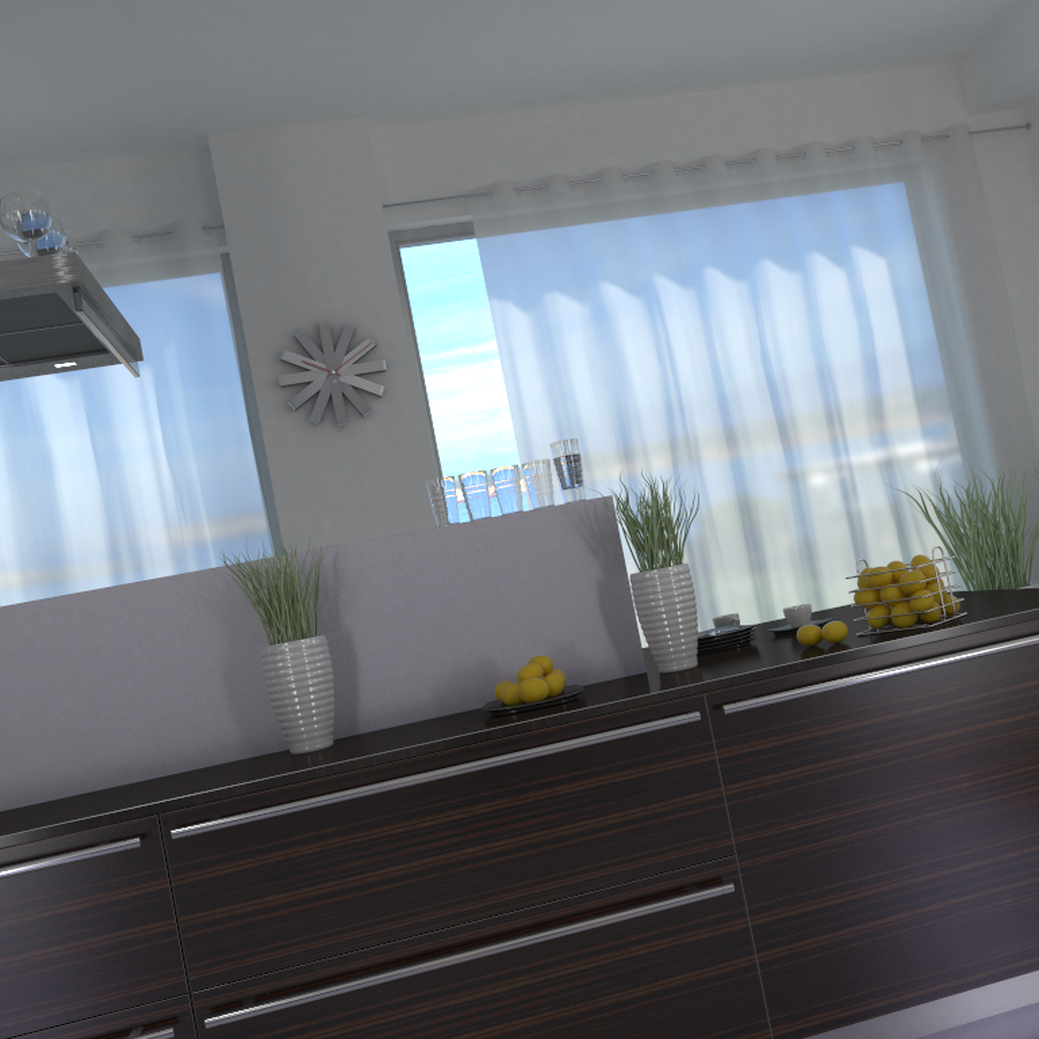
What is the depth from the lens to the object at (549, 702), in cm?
269.2
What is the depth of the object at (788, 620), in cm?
331.1
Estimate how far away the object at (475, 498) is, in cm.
296.8
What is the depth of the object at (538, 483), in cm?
300.1
